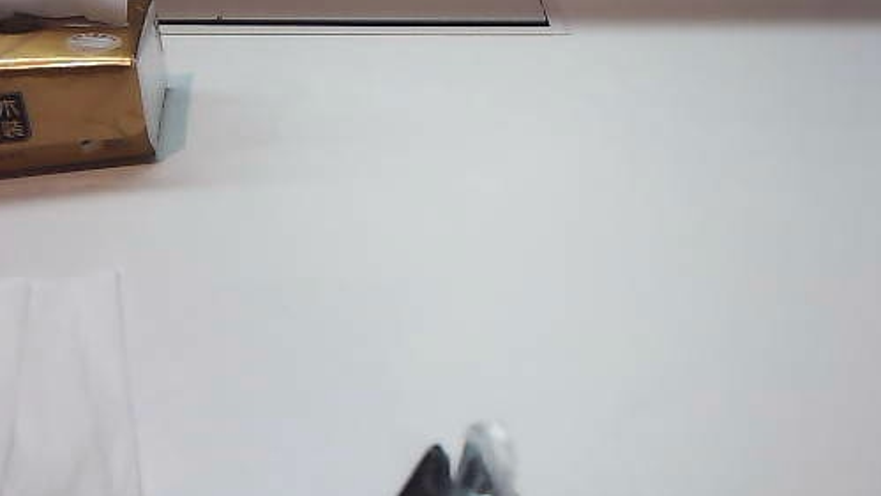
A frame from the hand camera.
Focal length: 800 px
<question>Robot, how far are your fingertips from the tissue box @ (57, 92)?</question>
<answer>0.383 metres.</answer>
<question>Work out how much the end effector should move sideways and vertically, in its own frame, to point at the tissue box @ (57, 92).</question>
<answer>0.232 metres left / 0.104 metres down.</answer>
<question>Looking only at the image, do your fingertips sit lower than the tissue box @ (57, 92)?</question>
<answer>Yes.</answer>
